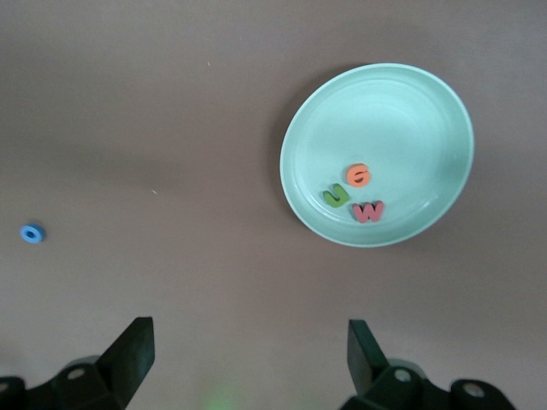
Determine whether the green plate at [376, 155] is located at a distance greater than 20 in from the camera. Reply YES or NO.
NO
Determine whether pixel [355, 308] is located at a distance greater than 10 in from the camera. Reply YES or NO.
YES
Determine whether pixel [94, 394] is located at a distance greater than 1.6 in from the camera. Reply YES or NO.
YES
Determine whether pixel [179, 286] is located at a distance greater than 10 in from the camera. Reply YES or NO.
YES
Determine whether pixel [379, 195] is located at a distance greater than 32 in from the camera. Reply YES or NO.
NO
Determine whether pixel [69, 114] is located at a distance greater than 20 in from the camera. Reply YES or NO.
NO
